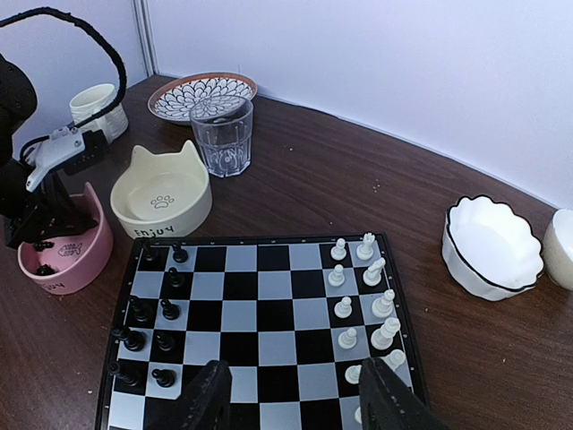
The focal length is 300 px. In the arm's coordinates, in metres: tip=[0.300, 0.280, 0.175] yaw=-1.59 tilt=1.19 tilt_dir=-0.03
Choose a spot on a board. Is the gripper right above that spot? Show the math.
Board: at (257, 299)
Where the gripper would land: (293, 419)
Offset right in the picture ≈ -0.032 m
Offset up in the picture ≈ 0.108 m
Picture right, in the arm's axes = (cos(yaw), sin(yaw)) = (cos(-1.59), sin(-1.59)) = (-0.019, -1.000)
Picture up, in the arm's axes = (-sin(yaw), cos(yaw)) = (1.000, -0.019)
Move = offset right × picture right + offset up × picture up = -0.032 × (-0.019, -1.000) + 0.108 × (1.000, -0.019) = (0.109, 0.030) m
Goal = tip + move = (0.300, 0.280) + (0.109, 0.030) = (0.409, 0.310) m
Length of the move = √(0.109² + 0.030²) = 0.113 m
Lined up (within 0.02 m)? 0.113 ≥ 0.02, so no
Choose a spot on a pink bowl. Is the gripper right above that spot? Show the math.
Pink bowl: at (88, 254)
Where the gripper would land: (293, 419)
Offset right in the picture ≈ -0.215 m
Offset up in the picture ≈ 0.134 m
Picture right, in the arm's axes = (cos(yaw), sin(yaw)) = (cos(-1.59), sin(-1.59)) = (-0.019, -1.000)
Picture up, in the arm's axes = (-sin(yaw), cos(yaw)) = (1.000, -0.019)
Move = offset right × picture right + offset up × picture up = -0.215 × (-0.019, -1.000) + 0.134 × (1.000, -0.019) = (0.138, 0.212) m
Goal = tip + move = (0.300, 0.280) + (0.138, 0.212) = (0.438, 0.492) m
Length of the move = √(0.138² + 0.212²) = 0.253 m
Lined up (within 0.02 m)? 0.253 ≥ 0.02, so no
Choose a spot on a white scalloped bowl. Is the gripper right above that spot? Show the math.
White scalloped bowl: at (490, 250)
Where the gripper would land: (293, 419)
Offset right in the picture ≈ 0.251 m
Offset up in the picture ≈ 0.168 m
Picture right, in the arm's axes = (cos(yaw), sin(yaw)) = (cos(-1.59), sin(-1.59)) = (-0.019, -1.000)
Picture up, in the arm's axes = (-sin(yaw), cos(yaw)) = (1.000, -0.019)
Move = offset right × picture right + offset up × picture up = 0.251 × (-0.019, -1.000) + 0.168 × (1.000, -0.019) = (0.163, -0.254) m
Goal = tip + move = (0.300, 0.280) + (0.163, -0.254) = (0.463, 0.026) m
Length of the move = √(0.163² + (-0.254)²) = 0.302 m
Lined up (within 0.02 m)? 0.302 ≥ 0.02, so no
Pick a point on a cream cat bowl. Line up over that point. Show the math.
Cream cat bowl: at (162, 199)
Where the gripper would land: (293, 419)
Offset right in the picture ≈ -0.164 m
Offset up in the picture ≈ 0.244 m
Picture right, in the arm's axes = (cos(yaw), sin(yaw)) = (cos(-1.59), sin(-1.59)) = (-0.019, -1.000)
Picture up, in the arm's axes = (-sin(yaw), cos(yaw)) = (1.000, -0.019)
Move = offset right × picture right + offset up × picture up = -0.164 × (-0.019, -1.000) + 0.244 × (1.000, -0.019) = (0.247, 0.159) m
Goal = tip + move = (0.300, 0.280) + (0.247, 0.159) = (0.547, 0.439) m
Length of the move = √(0.247² + 0.159²) = 0.294 m
Lined up already (within 0.02 m)? 0.294 ≥ 0.02, so no
